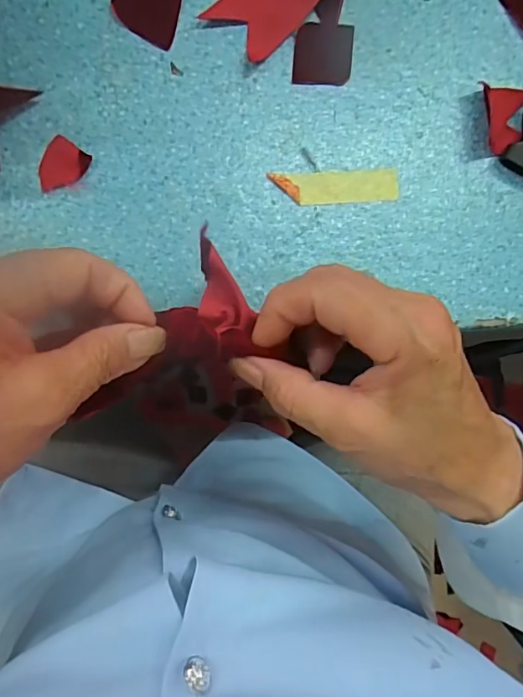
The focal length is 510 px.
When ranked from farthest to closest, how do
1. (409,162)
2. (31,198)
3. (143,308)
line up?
(409,162) > (31,198) > (143,308)

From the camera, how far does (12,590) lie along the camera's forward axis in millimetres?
358

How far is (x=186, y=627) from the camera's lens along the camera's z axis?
18.8cm

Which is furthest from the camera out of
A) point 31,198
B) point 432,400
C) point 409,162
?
point 409,162

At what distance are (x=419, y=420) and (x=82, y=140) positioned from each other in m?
0.21

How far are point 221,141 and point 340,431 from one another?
0.558ft

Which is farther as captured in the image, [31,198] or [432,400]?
[31,198]

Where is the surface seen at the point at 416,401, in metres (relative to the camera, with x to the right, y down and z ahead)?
(0.056, 0.019, 0.181)

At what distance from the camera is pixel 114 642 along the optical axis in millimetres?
194

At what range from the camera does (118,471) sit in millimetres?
415

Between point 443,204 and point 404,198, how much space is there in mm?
24

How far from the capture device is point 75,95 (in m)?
0.26

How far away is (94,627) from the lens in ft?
0.66

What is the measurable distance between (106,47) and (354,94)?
13.5cm

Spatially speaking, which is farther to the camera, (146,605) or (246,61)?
(246,61)

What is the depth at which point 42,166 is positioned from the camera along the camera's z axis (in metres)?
0.25

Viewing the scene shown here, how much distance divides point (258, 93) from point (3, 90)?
0.421 ft

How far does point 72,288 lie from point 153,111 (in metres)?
0.13

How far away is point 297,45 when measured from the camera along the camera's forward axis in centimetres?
27.7

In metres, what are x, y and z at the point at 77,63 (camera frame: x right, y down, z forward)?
(-0.095, -0.147, 0.260)

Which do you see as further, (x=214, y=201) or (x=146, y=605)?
(x=214, y=201)

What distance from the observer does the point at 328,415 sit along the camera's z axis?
0.19 metres

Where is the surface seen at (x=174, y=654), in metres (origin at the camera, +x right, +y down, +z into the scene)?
(-0.031, 0.110, 0.182)
